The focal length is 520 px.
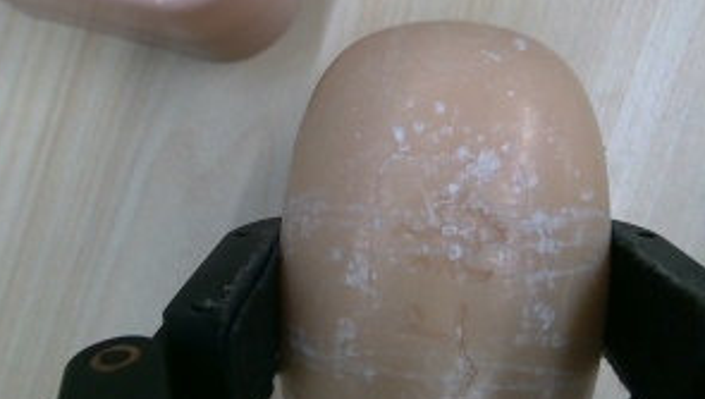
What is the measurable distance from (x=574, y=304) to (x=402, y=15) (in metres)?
0.09

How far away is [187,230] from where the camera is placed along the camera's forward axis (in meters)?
0.14

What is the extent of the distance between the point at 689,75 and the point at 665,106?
0.01 m

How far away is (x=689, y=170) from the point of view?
0.13m

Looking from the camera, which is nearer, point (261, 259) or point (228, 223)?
point (261, 259)

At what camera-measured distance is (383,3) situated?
0.14 m

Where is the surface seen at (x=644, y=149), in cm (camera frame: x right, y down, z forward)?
(7.7, -1.3, 13.1)

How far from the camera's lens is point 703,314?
63 millimetres

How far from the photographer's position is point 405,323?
0.07 m

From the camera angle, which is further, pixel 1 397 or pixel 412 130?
pixel 1 397

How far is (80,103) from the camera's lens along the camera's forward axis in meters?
0.15

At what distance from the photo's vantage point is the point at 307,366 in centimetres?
8.0

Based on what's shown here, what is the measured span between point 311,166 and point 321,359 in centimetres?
3.0

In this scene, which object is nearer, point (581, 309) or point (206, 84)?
point (581, 309)

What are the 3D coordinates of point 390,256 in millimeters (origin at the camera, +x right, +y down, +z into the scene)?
(6, 8, 74)

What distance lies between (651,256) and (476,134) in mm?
34

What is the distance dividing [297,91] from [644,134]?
92 millimetres

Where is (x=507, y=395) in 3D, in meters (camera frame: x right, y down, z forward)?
(0.023, 0.028, 0.073)

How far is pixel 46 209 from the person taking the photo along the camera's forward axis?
0.481ft

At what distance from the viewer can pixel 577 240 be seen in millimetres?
76

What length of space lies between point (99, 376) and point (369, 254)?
37 mm
